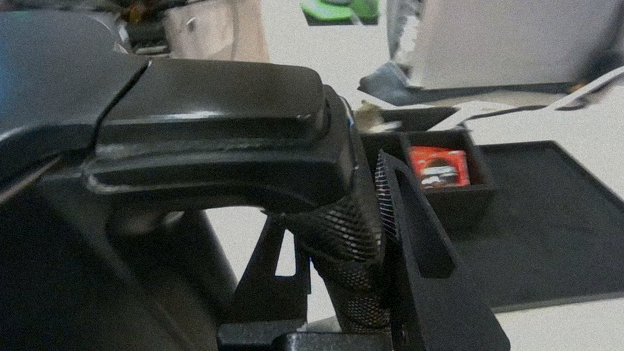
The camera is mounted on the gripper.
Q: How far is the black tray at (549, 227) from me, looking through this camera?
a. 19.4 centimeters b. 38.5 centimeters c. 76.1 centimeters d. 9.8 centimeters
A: b.
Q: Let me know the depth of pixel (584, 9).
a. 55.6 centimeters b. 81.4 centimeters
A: a.
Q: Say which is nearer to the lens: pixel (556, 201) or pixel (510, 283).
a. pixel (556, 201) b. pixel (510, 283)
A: b.
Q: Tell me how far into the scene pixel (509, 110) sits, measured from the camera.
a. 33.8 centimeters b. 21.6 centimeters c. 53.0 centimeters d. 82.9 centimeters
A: c.
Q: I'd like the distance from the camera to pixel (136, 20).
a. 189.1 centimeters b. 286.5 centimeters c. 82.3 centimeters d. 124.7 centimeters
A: d.
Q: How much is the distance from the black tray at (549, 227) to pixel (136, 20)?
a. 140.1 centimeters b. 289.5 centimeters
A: a.
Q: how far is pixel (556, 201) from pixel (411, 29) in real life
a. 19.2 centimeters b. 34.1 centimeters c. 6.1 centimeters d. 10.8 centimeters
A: b.
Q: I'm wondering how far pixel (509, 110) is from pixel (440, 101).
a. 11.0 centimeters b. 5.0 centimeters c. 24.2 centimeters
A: a.
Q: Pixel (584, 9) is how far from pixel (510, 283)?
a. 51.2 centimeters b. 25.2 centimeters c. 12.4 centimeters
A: a.
